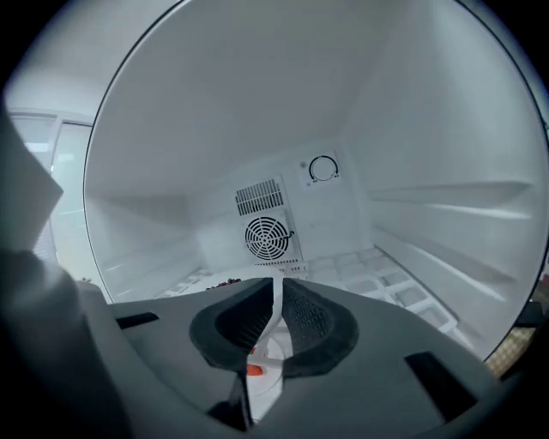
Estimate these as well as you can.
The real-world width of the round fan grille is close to 8.1cm.
